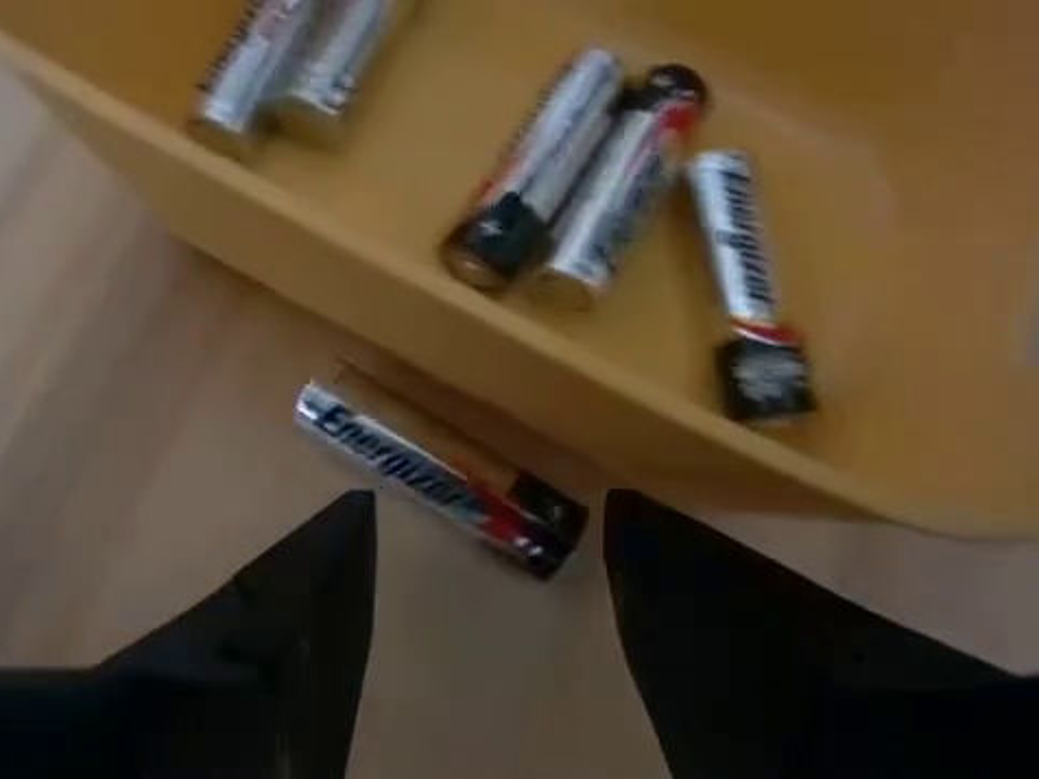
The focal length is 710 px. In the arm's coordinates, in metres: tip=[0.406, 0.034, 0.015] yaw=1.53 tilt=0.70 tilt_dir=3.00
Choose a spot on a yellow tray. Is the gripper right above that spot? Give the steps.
Yellow tray: pixel (917, 110)
Where the gripper would land: (476, 531)
Error right in the picture ≈ 0.081 m
Error up in the picture ≈ 0.074 m
Picture right, in the arm's axes = (cos(yaw), sin(yaw)) = (cos(1.53), sin(1.53)) = (0.041, 0.999)
Picture up, in the arm's axes = (-sin(yaw), cos(yaw)) = (-0.999, 0.041)
Move = error right · picture right + error up · picture up = 0.081 · (0.041, 0.999) + 0.074 · (-0.999, 0.041) = (-0.071, 0.084) m
New position = tip + move = (0.406, 0.034) + (-0.071, 0.084) = (0.335, 0.118) m
Length of the move = √((-0.071)² + 0.084²) = 0.110 m
Lined up (within 0.02 m)? 0.110 ≥ 0.02, so no
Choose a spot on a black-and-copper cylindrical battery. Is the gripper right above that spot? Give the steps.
Black-and-copper cylindrical battery: pixel (760, 363)
Where the gripper would land: (476, 531)
Error right in the picture ≈ 0.048 m
Error up in the picture ≈ 0.027 m
Picture right, in the arm's axes = (cos(yaw), sin(yaw)) = (cos(1.53), sin(1.53)) = (0.041, 0.999)
Picture up, in the arm's axes = (-sin(yaw), cos(yaw)) = (-0.999, 0.041)
Move = error right · picture right + error up · picture up = 0.048 · (0.041, 0.999) + 0.027 · (-0.999, 0.041) = (-0.025, 0.049) m
New position = tip + move = (0.406, 0.034) + (-0.025, 0.049) = (0.381, 0.083) m
Length of the move = √((-0.025)² + 0.049²) = 0.055 m
Lined up (within 0.02 m)? 0.055 ≥ 0.02, so no
